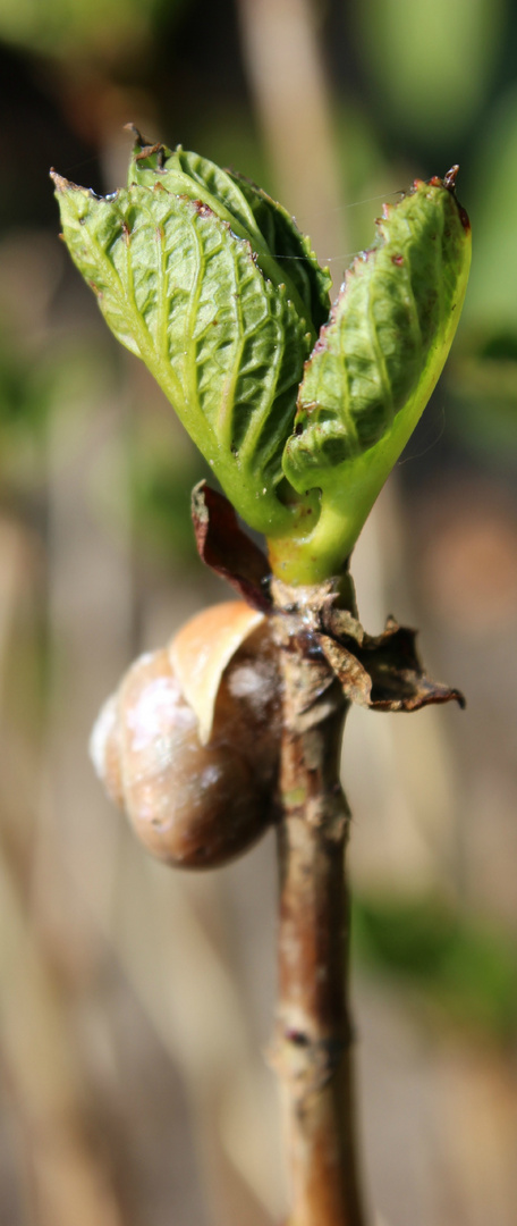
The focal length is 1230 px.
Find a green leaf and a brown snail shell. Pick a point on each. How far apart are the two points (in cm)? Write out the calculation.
Green leaf: at (376, 371), depth ≈ 6.9 cm
Brown snail shell: at (196, 738), depth ≈ 9.0 cm
Difference across the image ≈ 2.5 cm
Depth difference = 9.0 − 6.9 = 2.1 cm
Straight-line distance = √(difference across the image² + depth difference²) = √(2.5² + 2.1²) = 3.3 cm
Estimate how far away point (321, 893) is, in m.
0.081
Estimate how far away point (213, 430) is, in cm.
7.4
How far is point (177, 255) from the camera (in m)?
0.071
